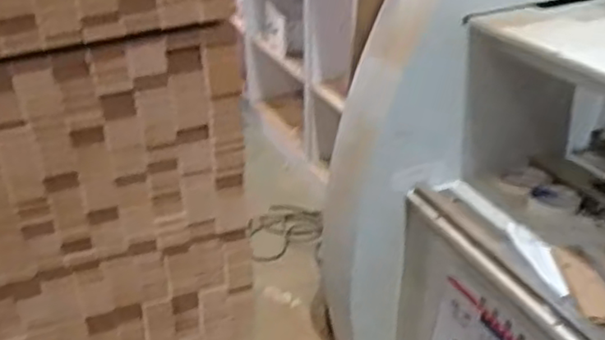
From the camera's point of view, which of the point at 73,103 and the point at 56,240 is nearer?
the point at 73,103

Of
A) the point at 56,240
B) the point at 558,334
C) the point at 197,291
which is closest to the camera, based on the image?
the point at 56,240

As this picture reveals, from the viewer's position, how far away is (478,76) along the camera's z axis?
116.1 cm

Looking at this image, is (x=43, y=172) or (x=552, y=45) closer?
(x=43, y=172)

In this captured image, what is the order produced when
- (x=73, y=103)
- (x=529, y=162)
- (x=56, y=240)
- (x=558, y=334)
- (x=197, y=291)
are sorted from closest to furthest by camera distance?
(x=73, y=103) < (x=56, y=240) < (x=197, y=291) < (x=558, y=334) < (x=529, y=162)

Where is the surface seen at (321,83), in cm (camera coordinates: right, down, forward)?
(5.0, -28.0, 210.1)

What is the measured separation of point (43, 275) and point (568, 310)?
2.402 feet

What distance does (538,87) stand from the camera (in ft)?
4.082

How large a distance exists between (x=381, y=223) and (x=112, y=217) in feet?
2.161

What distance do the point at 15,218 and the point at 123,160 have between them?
146 millimetres

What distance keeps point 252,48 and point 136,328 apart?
193.4 cm

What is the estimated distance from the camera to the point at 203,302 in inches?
33.38

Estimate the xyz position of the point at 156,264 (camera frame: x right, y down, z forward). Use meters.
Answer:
(-0.194, 0.124, 0.786)

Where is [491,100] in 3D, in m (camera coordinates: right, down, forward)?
(0.331, -0.120, 1.208)

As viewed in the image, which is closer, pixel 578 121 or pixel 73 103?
pixel 73 103

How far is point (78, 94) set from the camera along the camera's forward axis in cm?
64.3

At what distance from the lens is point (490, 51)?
3.744 feet

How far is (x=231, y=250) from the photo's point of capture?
82.9 centimetres

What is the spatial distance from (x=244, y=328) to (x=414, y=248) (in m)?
0.484

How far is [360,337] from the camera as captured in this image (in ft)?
4.496

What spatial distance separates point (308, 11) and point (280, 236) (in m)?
0.711

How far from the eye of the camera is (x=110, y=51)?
633 millimetres

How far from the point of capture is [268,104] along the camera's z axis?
2.661m
